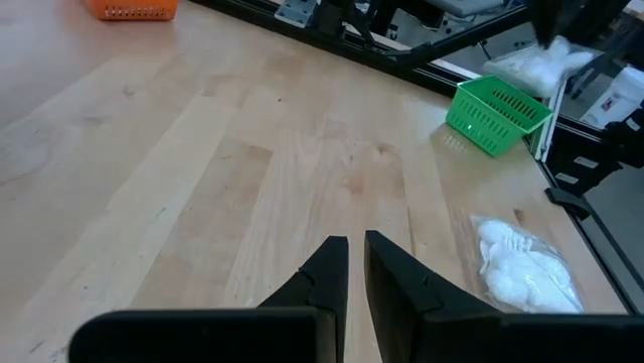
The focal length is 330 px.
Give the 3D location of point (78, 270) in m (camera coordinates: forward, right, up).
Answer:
(0.188, -0.144, -0.050)

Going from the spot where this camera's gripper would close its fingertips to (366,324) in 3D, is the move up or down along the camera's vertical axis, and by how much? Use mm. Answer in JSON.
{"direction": "down", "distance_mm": 76}

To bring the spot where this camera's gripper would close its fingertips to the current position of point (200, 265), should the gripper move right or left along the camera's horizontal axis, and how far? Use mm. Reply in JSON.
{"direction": "left", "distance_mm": 92}

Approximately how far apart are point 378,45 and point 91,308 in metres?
0.52

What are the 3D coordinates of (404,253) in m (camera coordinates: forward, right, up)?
(0.087, 0.021, -0.018)

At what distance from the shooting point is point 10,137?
23.5 cm

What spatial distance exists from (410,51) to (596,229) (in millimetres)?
358

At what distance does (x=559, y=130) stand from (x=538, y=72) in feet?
0.52

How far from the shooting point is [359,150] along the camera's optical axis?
0.36 metres

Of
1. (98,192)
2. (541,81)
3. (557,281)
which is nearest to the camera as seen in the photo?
(98,192)

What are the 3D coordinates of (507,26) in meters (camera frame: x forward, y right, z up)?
(0.471, 0.267, 0.230)

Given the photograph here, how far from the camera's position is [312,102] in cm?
40.0

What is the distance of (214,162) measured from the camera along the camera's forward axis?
0.920 ft

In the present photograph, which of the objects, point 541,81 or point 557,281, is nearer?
point 557,281

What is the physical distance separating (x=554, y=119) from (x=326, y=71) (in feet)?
1.17

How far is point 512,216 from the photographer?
365mm

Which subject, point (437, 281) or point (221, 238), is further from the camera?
point (221, 238)

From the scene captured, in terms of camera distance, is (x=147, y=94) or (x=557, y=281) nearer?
(x=557, y=281)

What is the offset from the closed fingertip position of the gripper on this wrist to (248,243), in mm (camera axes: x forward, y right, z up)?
(127, -66, -23)

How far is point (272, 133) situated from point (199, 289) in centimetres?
17.7

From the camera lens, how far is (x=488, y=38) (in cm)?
50.6

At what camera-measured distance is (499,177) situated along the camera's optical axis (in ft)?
1.36

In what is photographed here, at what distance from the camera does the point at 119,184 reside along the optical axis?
237 millimetres

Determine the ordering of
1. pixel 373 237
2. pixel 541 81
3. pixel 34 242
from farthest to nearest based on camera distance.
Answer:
1. pixel 541 81
2. pixel 34 242
3. pixel 373 237

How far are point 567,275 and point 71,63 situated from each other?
1.633 feet

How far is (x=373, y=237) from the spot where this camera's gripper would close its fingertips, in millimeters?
11

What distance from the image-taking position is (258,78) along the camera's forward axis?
0.40 metres
